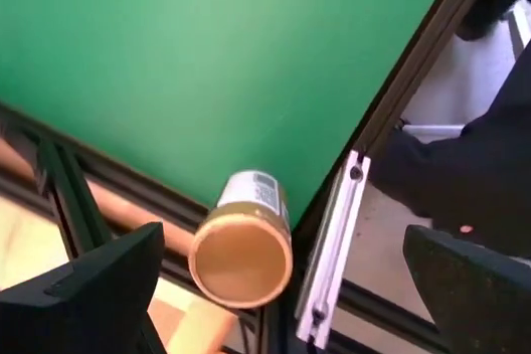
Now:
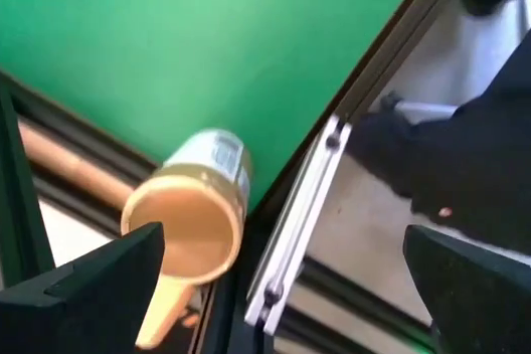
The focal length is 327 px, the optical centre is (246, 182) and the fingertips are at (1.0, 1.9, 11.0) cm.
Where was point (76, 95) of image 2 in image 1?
[130, 149]
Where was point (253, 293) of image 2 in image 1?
[302, 311]
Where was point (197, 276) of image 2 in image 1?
[255, 299]
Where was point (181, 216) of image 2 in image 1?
[240, 249]
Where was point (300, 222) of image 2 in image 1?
[336, 246]
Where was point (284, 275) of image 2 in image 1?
[327, 294]
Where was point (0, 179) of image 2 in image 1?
[86, 231]
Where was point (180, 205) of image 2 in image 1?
[239, 240]
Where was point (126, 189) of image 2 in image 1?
[185, 234]
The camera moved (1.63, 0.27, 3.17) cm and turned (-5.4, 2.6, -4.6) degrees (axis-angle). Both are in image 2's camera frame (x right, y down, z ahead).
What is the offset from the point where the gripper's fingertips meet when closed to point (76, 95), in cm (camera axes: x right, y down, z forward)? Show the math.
In image 1: (130, 149)
Lens distortion: small
Without the rotation = (130, 149) rotated by (5.4, -2.6, 4.6) degrees = (115, 106)
Parallax in x = 115 − 76 = 39 px
Pixels from centre = 115 − 246 = -131 px
Depth = (focal length × move right − pixels from centre × move ahead) ÷ parallax = (327 × 1.63 − (-131) × 3.17) ÷ 39 = (533.01 − (-415.27)) ÷ 39 = 948.28 ÷ 39 = 24.3 cm
Right of the camera ≈ -12.8 cm
Down from the camera ≈ -6.6 cm
Offset = (right, down, depth) − fingertips = (-12.8, -6.6, 24.3) − (1.0, 1.9, 11.0) = (-13.8, -8.5, 13.3) cm
Between the fingers? no
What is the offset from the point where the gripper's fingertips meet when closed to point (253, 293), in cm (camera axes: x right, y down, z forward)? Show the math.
In image 1: (302, 311)
Lens distortion: small
Without the rotation = (302, 311) rotated by (5.4, -2.6, 4.6) degrees = (276, 279)
Parallax in x = 276 − 253 = 23 px
Pixels from centre = 276 − 246 = 30 px
Depth = (focal length × move right − pixels from centre × move ahead) ÷ parallax = (327 × 1.63 − 30 × 3.17) ÷ 23 = (533.01 − 95.1) ÷ 23 = 437.91 ÷ 23 = 19.0 cm
Right of the camera = (x − centre x) × depth ÷ focal length = (253 − 246) × 19.0 ÷ 327 = 0.4 cm
Down from the camera = (y − centre y) × depth ÷ focal length = (293 − 182) × 19.0 ÷ 327 = 6.4 cm
Offset = (right, down, depth) − fingertips = (0.4, 6.4, 19.0) − (1.0, 1.9, 11.0) = (-0.6, 4.5, 8.0) cm
Between the fingers? no
